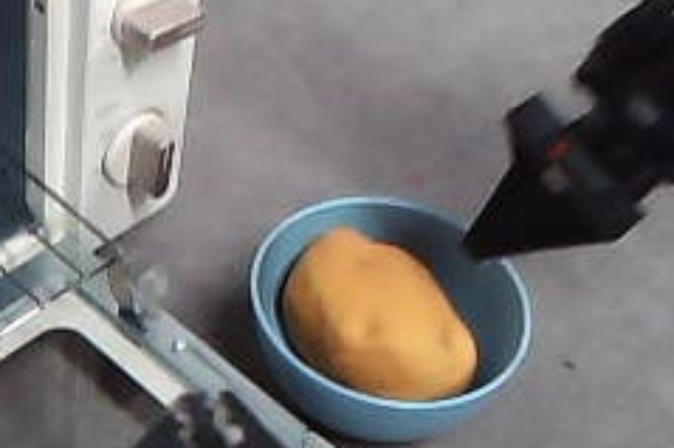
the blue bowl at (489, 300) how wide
It's about 11.6 cm across.
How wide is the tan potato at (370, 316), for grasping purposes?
8.5 cm
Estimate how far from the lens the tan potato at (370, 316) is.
The camera is 53.7 cm from the tan potato at (370, 316).
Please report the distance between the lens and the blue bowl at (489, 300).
Looks like 56.6 cm.
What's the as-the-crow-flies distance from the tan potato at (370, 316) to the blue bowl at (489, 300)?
~6.3 cm
